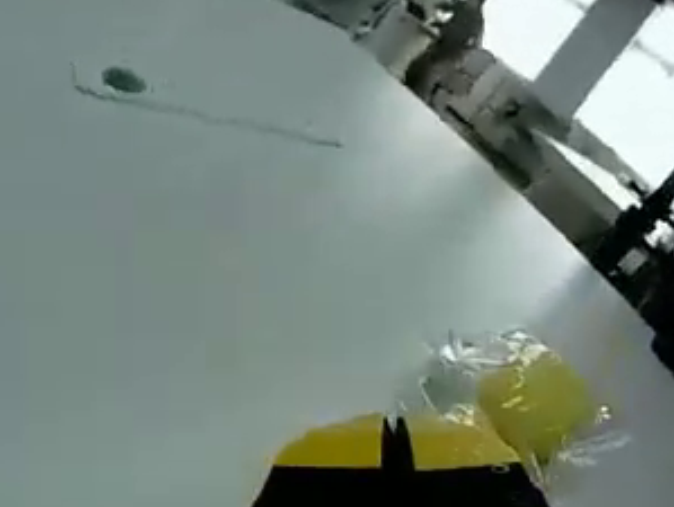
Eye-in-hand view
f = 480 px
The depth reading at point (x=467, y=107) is 4944 mm.
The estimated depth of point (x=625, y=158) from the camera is 4056 mm.
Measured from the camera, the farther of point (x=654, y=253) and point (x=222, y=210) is point (x=654, y=253).
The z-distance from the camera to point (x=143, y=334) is 205 mm.
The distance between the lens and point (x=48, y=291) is 187 mm.
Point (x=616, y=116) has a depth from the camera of 4085 mm.
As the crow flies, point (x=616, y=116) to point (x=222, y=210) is 4937 mm.
